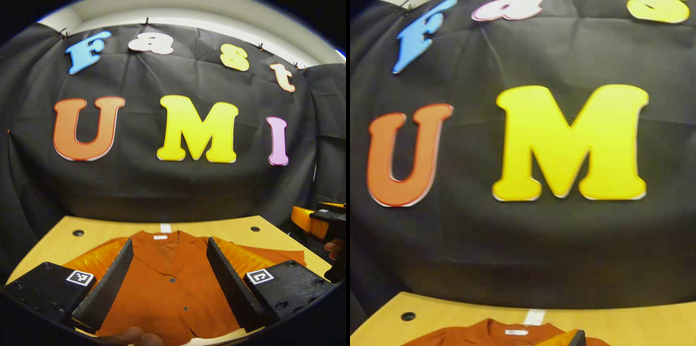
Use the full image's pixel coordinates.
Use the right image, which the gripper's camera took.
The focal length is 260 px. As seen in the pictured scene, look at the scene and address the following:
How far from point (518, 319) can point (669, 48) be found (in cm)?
96.9

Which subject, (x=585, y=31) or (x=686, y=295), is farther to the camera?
(x=585, y=31)

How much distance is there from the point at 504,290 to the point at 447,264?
18.4 cm

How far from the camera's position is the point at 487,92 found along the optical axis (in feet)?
2.21

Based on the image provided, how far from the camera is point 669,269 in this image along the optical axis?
1.780ft

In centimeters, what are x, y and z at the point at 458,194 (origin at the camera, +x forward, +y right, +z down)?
(65.5, -17.3, 5.4)

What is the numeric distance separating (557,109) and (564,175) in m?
0.19

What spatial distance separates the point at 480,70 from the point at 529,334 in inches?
30.32

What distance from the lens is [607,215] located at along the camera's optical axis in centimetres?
56.8

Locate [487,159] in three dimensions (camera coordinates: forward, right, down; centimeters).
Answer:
(65.2, -9.2, -3.9)

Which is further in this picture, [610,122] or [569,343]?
[610,122]

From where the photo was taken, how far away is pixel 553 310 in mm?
623

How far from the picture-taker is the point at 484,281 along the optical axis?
665 mm

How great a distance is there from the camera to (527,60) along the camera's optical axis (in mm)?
670

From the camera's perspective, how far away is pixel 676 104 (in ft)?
1.88

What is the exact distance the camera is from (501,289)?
660 millimetres
